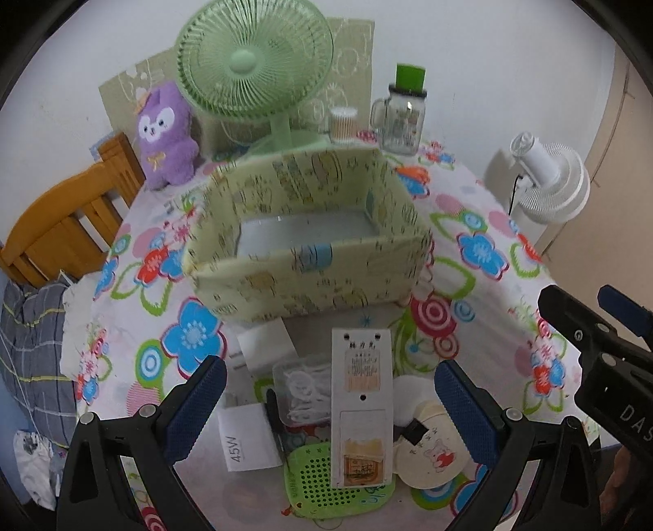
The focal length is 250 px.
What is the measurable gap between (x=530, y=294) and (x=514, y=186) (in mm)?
476

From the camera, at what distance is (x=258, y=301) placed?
0.686ft

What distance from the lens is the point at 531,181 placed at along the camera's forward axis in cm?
50.4

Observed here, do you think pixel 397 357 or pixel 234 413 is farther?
pixel 397 357

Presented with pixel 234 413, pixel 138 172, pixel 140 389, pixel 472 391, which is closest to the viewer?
pixel 472 391

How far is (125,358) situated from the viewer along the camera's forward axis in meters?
0.220

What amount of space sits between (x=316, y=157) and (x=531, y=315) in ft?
1.082

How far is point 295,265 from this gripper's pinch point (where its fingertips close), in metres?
0.069

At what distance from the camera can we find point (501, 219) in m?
0.339

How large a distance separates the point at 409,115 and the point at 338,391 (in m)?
0.451

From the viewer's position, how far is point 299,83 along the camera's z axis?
0.797 feet

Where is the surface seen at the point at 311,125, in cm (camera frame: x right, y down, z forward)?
(-4.2, -36.3, 48.5)

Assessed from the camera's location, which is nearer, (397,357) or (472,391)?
(472,391)

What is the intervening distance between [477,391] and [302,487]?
0.167m

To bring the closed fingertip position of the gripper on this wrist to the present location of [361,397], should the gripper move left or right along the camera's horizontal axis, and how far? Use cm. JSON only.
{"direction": "right", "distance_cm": 2.2}

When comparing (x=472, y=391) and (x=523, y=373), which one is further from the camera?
(x=523, y=373)

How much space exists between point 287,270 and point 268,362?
0.276 ft

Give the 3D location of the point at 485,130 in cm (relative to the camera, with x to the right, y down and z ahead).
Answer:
(46.2, -46.1, 53.0)

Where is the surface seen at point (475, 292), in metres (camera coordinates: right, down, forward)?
(0.174, 0.008, 0.263)

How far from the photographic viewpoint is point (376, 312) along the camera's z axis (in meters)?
0.253

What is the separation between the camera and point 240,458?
154mm

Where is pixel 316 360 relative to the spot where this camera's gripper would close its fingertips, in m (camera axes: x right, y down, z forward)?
(-0.012, 0.034, 0.094)

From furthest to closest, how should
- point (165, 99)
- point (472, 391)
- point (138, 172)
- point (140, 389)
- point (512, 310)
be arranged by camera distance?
point (138, 172)
point (165, 99)
point (512, 310)
point (140, 389)
point (472, 391)

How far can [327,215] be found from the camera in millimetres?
318

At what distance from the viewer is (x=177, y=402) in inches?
2.80

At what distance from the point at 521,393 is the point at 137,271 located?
0.521m

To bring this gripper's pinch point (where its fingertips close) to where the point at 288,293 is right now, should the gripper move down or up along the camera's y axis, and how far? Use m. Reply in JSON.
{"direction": "up", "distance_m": 0.028}
